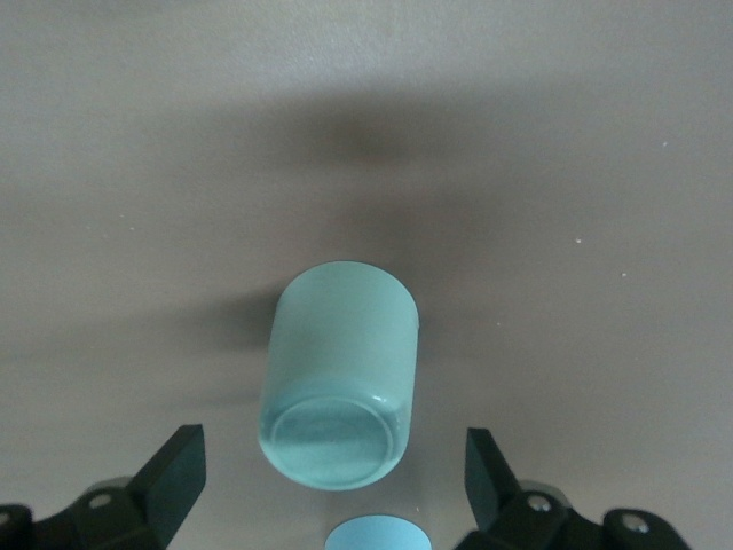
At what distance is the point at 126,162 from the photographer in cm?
20.1

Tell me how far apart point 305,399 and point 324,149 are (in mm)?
109

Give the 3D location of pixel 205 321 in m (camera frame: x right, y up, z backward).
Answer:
(-0.087, -0.024, -0.235)

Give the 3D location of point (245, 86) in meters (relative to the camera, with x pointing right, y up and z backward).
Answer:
(-0.053, 0.081, -0.187)

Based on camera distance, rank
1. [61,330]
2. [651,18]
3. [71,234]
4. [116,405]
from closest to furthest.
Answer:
[651,18] → [71,234] → [61,330] → [116,405]

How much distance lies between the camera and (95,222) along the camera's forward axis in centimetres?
21.3

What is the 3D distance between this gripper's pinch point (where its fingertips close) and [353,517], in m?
0.17

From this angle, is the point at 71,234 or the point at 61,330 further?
the point at 61,330

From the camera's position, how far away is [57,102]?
19.0 centimetres

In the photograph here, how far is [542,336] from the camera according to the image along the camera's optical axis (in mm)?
238

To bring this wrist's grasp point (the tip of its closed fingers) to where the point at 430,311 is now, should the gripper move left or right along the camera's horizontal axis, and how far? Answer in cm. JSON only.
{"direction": "right", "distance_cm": 4.3}

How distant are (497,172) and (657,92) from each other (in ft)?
0.24

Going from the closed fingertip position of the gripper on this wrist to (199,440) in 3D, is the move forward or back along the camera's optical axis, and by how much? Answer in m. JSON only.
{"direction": "back", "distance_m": 0.018}

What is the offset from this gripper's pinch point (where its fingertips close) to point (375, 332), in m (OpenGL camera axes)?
(0.013, 0.037, -0.017)

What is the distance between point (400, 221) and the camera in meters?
0.21

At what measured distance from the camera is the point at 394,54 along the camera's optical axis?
0.596 ft

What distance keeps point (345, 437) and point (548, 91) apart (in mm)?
163

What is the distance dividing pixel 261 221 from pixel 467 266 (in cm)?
10.3

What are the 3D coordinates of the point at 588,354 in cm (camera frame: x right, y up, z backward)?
(12.0, -4.3, -24.2)

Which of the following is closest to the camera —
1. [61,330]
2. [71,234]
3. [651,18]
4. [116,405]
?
[651,18]

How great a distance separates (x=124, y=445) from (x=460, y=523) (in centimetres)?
22.6

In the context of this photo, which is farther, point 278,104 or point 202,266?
point 202,266

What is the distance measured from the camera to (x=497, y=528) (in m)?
0.10

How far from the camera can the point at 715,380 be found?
0.25 meters

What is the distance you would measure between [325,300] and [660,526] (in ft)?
0.45

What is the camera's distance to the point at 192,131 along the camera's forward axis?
0.20 metres

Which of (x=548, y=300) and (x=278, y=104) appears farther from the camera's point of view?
(x=548, y=300)
